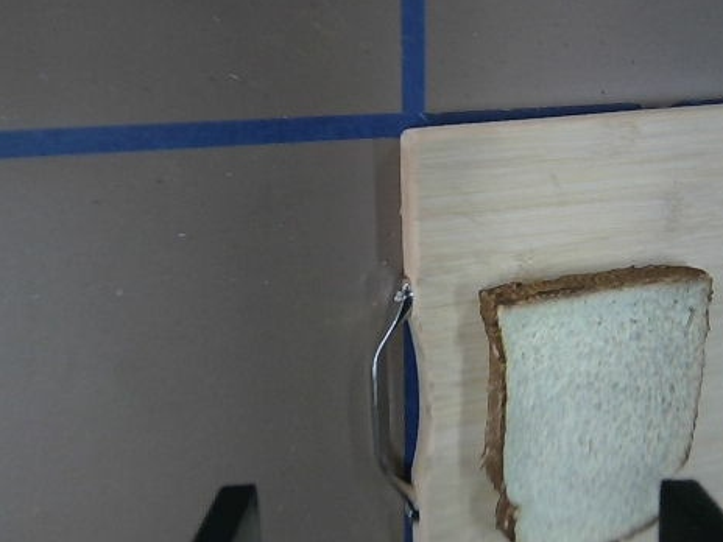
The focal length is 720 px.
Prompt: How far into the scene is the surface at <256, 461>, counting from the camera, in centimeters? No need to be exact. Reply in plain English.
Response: Measured from the camera, the surface at <256, 461> is 32 cm away.

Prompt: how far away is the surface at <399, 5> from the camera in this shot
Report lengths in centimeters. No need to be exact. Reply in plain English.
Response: The range from the camera to the surface at <399, 5> is 28 cm.

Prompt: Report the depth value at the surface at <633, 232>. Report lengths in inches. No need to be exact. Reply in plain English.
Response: The surface at <633, 232> sits 12 in from the camera.

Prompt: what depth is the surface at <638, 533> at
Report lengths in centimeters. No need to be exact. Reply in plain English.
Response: Measured from the camera, the surface at <638, 533> is 35 cm away.

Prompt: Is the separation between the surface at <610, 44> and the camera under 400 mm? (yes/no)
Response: yes

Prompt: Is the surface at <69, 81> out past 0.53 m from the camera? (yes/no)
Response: no

